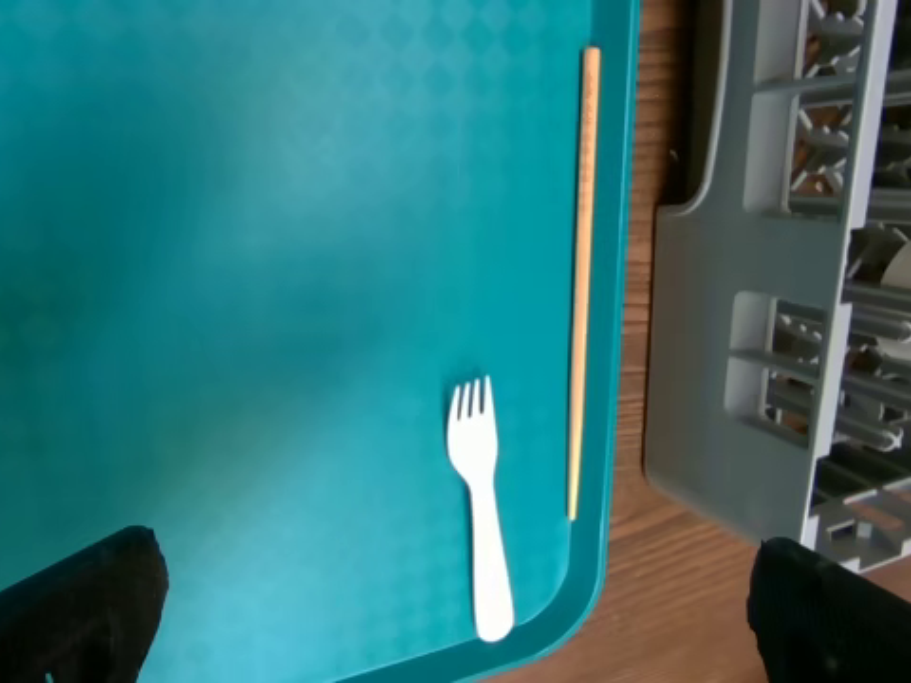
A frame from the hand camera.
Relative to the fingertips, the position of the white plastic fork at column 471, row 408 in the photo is higher.
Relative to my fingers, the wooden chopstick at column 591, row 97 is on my right.
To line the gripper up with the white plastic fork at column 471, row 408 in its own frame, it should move 0.006 metres right and 0.088 metres down.
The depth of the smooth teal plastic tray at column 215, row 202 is 0.239 metres.
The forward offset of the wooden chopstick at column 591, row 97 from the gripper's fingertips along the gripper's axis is 0.230 metres.
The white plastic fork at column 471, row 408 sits 0.205 metres from the gripper's fingertips.
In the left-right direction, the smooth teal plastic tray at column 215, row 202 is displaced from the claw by 0.094 metres left.
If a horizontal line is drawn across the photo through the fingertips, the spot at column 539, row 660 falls below it.
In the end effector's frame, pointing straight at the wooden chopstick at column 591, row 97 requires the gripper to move up.
